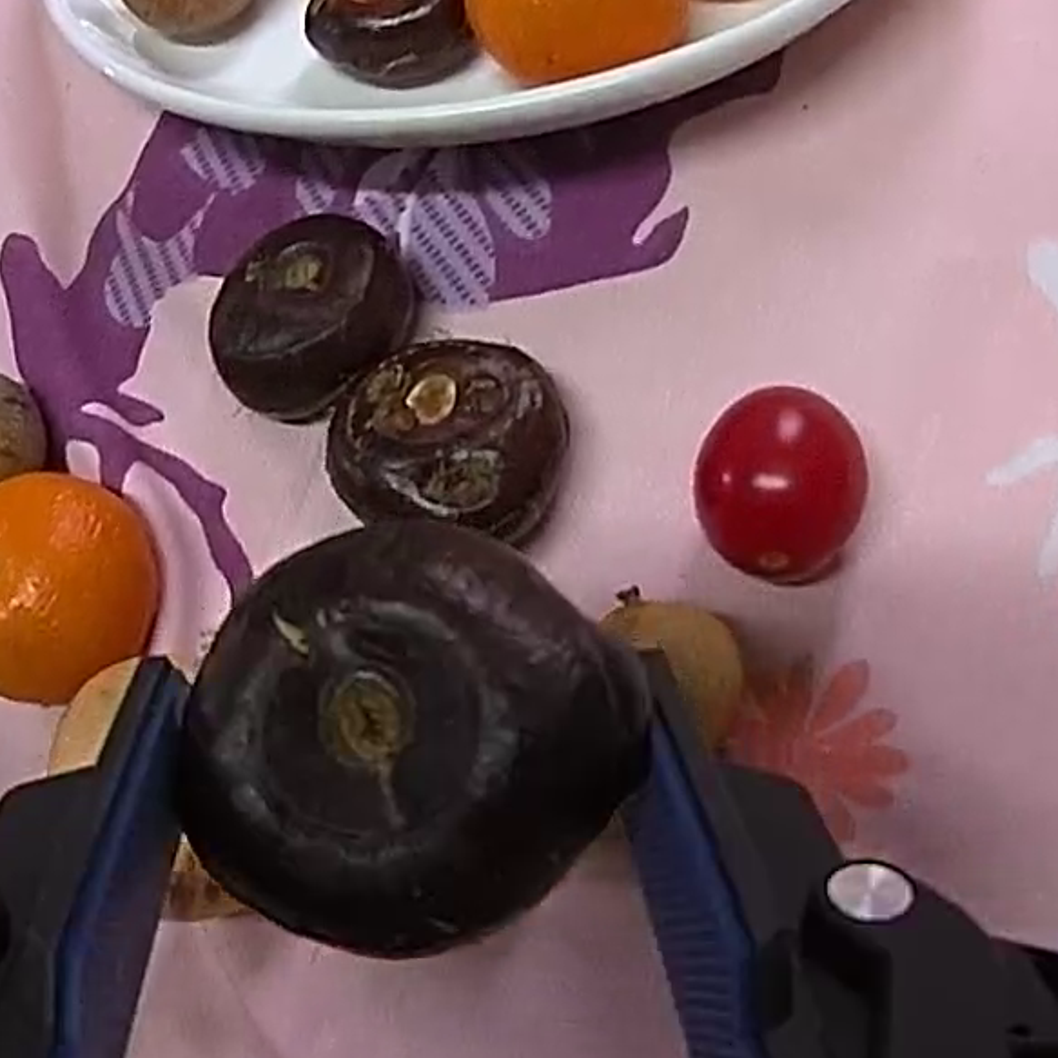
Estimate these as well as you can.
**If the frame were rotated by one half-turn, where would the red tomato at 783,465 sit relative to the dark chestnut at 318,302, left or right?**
left

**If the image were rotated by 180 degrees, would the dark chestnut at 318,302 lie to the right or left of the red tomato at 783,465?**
right

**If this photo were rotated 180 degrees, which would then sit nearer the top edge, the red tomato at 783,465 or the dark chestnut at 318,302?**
the red tomato

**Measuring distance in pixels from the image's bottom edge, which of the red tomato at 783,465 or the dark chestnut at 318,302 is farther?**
the dark chestnut

